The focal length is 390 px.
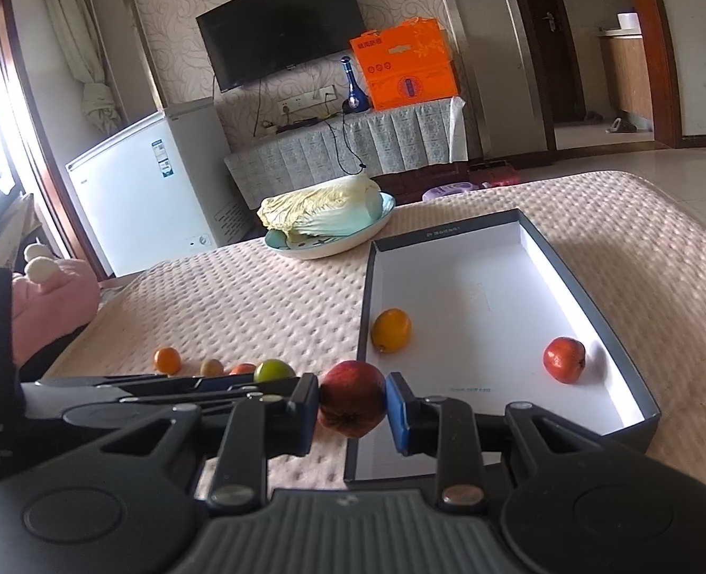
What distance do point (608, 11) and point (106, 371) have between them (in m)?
3.968

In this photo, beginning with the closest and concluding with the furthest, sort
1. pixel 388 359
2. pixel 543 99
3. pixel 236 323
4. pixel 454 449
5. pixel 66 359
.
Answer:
1. pixel 454 449
2. pixel 388 359
3. pixel 236 323
4. pixel 66 359
5. pixel 543 99

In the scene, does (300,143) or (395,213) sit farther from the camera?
(300,143)

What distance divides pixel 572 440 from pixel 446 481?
33 millimetres

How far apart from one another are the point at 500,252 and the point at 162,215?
1900 millimetres

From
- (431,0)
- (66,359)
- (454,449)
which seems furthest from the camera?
(431,0)

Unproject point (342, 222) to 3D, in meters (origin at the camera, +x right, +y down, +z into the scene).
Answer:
(-0.014, -0.089, 0.538)

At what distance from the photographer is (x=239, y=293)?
52.5 cm

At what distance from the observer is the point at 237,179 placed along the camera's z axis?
77.30 inches

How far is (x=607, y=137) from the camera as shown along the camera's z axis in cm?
218.3

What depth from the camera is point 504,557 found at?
1.62 inches

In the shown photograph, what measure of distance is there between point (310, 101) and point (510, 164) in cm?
119.4

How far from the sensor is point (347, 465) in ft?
0.646

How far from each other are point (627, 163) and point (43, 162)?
347.6 cm

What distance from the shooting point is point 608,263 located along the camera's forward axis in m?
0.336

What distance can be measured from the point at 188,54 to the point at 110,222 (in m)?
1.130

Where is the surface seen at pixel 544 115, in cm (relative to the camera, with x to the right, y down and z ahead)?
(108.1, -96.7, 187.6)

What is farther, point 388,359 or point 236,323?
point 236,323

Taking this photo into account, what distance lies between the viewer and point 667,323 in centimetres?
24.2

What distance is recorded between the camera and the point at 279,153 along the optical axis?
1.857m

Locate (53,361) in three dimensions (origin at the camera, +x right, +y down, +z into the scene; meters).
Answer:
(-0.483, 0.122, 0.490)

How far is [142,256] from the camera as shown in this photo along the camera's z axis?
202.9cm

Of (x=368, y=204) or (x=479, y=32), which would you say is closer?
(x=368, y=204)
